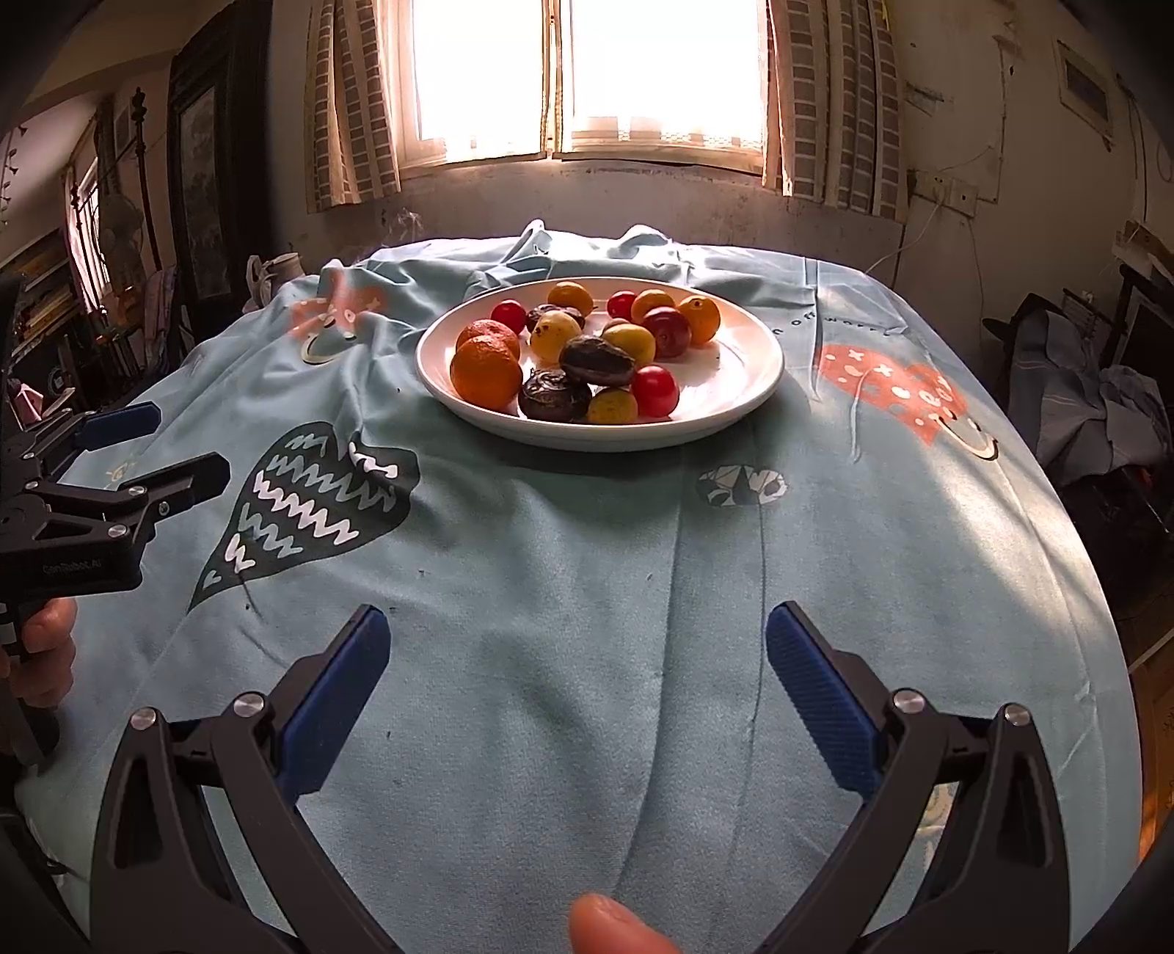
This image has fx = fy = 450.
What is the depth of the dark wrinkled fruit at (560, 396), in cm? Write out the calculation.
Physical size: about 4.1 cm
Edges: (520, 391), (590, 401)
Size in the image = sqrt((590 - 520)^2 + (401 - 391)^2) = 71 px
Depth = focal length * physical size / size in the image = 450 * 4.1 / 71 = 26.0 cm
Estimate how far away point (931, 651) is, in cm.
13.1
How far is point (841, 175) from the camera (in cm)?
65.0
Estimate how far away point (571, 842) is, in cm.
9.6
